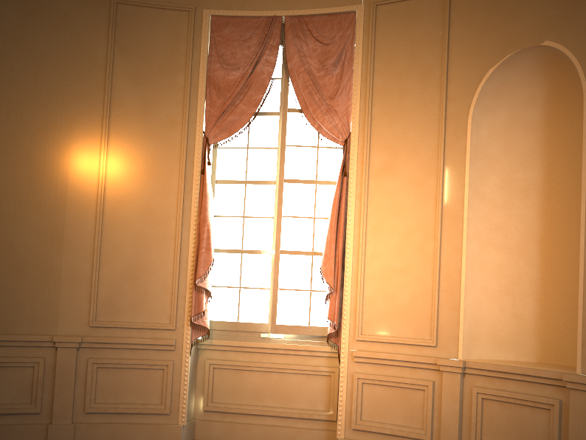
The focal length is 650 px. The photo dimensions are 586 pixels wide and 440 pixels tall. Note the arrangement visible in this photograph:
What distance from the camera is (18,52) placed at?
222 inches

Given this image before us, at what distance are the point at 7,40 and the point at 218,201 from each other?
2099 millimetres

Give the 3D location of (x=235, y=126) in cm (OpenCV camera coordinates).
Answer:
(-50, -81, 582)

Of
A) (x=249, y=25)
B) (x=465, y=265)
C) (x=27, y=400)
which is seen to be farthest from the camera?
(x=249, y=25)

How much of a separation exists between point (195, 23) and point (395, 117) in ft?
6.52

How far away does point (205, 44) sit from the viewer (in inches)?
233

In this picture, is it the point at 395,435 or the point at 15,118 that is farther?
the point at 15,118

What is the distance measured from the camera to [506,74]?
488cm

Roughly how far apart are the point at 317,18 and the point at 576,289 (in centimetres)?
313

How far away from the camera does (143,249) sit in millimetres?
5703

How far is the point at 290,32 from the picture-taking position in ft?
19.0

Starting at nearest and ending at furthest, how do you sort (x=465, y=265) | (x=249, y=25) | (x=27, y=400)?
(x=465, y=265), (x=27, y=400), (x=249, y=25)

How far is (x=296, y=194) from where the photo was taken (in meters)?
5.73

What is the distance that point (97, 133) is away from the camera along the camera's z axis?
5761 millimetres

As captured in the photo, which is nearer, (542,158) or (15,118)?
(542,158)

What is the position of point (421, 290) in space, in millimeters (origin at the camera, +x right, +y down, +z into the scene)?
(995, 544, 4978)

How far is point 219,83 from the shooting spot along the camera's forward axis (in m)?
5.85

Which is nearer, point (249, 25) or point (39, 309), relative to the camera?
point (39, 309)

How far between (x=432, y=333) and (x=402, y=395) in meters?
0.55

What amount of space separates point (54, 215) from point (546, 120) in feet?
13.2

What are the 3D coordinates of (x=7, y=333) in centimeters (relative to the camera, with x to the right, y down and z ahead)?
(-228, 91, 540)

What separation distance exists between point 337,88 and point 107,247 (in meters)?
2.36

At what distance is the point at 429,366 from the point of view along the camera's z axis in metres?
4.83
